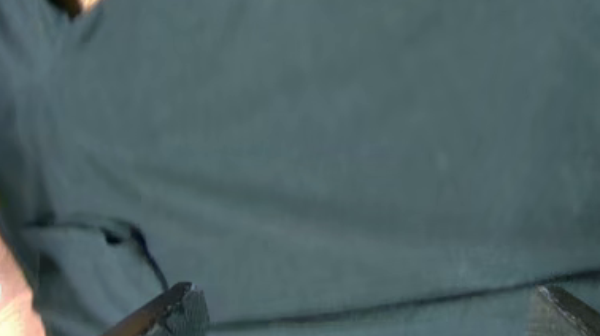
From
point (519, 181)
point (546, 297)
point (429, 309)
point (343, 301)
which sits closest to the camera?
point (546, 297)

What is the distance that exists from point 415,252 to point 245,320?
156mm

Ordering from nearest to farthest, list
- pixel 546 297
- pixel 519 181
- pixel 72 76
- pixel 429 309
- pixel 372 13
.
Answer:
pixel 546 297, pixel 519 181, pixel 372 13, pixel 429 309, pixel 72 76

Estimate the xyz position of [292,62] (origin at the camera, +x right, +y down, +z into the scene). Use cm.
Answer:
(-0.3, -6.0, 29.2)

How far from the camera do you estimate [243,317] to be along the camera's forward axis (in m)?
0.381

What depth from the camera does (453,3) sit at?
0.741 feet

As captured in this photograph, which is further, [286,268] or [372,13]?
[286,268]

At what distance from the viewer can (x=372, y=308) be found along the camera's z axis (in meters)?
0.307

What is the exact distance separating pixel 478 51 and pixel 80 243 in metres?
0.397

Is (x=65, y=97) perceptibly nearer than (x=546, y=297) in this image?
No

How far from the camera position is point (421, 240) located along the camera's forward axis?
0.272 m

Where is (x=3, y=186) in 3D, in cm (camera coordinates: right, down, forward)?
(-28.9, 1.6, 55.0)

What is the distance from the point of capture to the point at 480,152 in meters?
0.238

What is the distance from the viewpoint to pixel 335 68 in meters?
0.275

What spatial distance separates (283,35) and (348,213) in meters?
0.108

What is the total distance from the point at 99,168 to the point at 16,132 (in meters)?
0.123

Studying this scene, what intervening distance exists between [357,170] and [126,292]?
0.272 metres

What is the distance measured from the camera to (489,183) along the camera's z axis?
240 mm

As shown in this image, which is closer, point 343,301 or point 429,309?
point 429,309

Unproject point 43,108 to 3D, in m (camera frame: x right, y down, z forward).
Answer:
(-0.217, -0.052, 0.466)

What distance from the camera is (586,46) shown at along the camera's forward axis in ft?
0.644

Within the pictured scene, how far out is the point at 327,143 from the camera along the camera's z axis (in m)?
0.292

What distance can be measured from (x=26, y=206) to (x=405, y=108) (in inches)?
16.69
